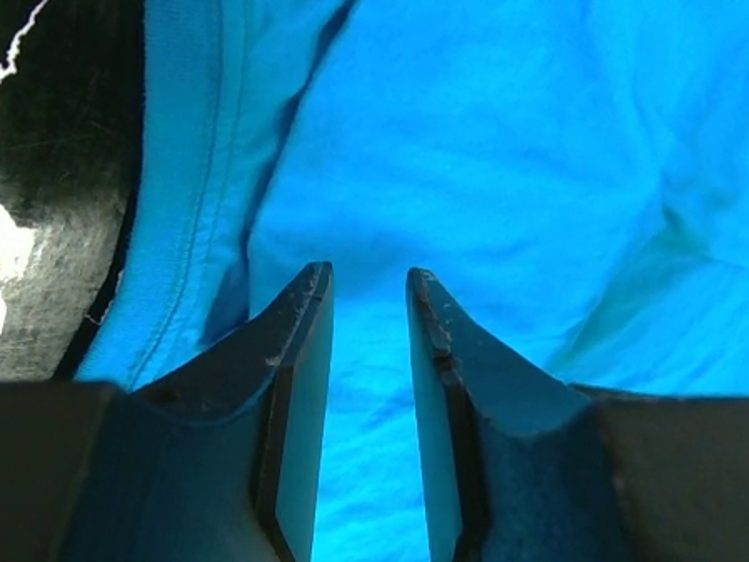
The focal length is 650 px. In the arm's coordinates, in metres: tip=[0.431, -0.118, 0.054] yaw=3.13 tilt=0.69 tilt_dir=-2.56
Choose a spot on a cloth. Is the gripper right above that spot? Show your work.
Cloth: at (447, 45)
Where the gripper would land: (297, 217)
Error right in the picture: about 0.042 m
Error up in the picture: about 0.042 m
Picture right, in the arm's axes = (cos(yaw), sin(yaw)) = (cos(3.13), sin(3.13)) = (-1.000, 0.012)
Picture up, in the arm's axes = (-sin(yaw), cos(yaw)) = (-0.012, -1.000)
Move = error right * picture right + error up * picture up = 0.042 * (-1.000, 0.012) + 0.042 * (-0.012, -1.000) = (-0.043, -0.041) m
Goal = tip + move = (0.431, -0.118) + (-0.043, -0.041) = (0.388, -0.159) m
Length of the move = sqrt((-0.043)^2 + (-0.041)^2) = 0.059 m
Lined up (within 0.02 m)? 0.059 >= 0.02, so no
